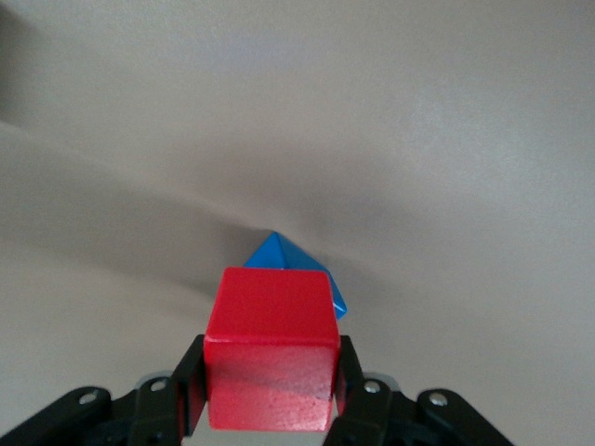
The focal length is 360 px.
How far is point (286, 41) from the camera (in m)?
0.19
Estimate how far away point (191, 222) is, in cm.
22.1
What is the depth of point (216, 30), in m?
0.19
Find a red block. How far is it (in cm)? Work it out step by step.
Position in the image: (271, 347)
Opposite edges: (203, 348), (339, 350)
Size in the image = √((339 - 203)² + (350 - 348)²) = 136 px
Real size ≈ 5.0 cm
Depth = focal length · real size / size in the image = 360 · 5.0 / 136 = 13.2 cm
